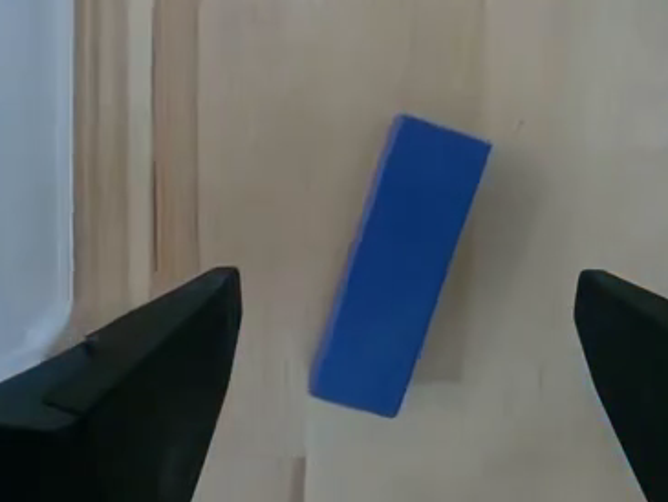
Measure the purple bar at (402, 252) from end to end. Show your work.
True size ≈ 7.7 cm
Edges: (351, 407), (444, 127)
Size in pixels = √((444 − 351)² + (407 − 127)²) = 295 px
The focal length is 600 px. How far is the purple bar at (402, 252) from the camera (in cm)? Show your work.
Distance = focal length × true size ÷ size in pixels = 600 × 7.7 ÷ 295 = 15.7 cm
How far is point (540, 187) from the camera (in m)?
0.169
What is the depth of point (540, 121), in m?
0.167
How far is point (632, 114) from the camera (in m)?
0.169
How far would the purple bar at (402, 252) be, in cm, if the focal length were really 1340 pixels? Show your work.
Distance = focal length × true size ÷ size in pixels = 1340 × 7.7 ÷ 295 = 35.0 cm
